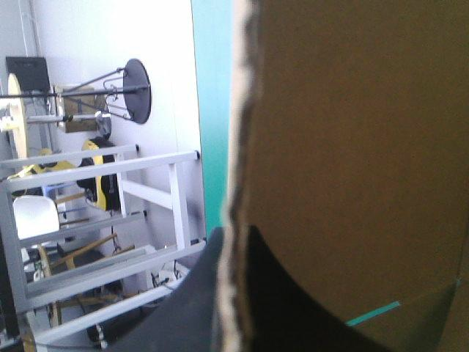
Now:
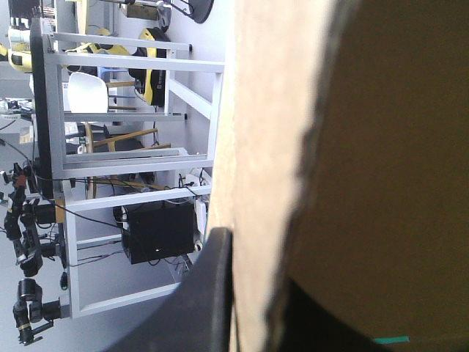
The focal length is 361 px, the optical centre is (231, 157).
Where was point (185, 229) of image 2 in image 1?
hidden
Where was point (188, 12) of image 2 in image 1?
[129, 117]
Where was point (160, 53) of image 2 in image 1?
[107, 159]
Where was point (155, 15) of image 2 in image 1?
[95, 126]
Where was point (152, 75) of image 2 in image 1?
[102, 182]
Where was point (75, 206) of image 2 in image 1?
[46, 337]
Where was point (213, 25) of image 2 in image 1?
[156, 122]
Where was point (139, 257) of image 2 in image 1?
out of view
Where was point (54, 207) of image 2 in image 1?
[22, 344]
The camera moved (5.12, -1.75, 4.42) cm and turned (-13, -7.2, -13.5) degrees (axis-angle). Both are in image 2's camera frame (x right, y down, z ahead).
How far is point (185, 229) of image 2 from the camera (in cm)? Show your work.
In image 1: hidden, so can't triangulate
Depth ≈ 273.5 cm
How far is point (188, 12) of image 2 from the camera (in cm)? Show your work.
In image 1: (129, 117)
Lens distortion: small
Corrected for the turn = (129, 117) rotated by (13, 7.2, 13.5) degrees = (194, 15)
Parallax in x = 194 − 188 = 6 px, too small to triangulate
Depth ≈ 312.0 cm
